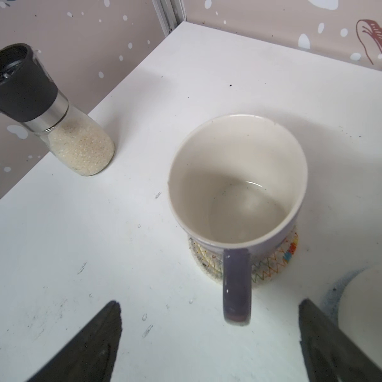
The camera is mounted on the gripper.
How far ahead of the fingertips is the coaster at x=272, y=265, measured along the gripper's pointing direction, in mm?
The coaster at x=272, y=265: 76 mm.
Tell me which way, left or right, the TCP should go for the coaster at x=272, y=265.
Right, as far as I can tell.
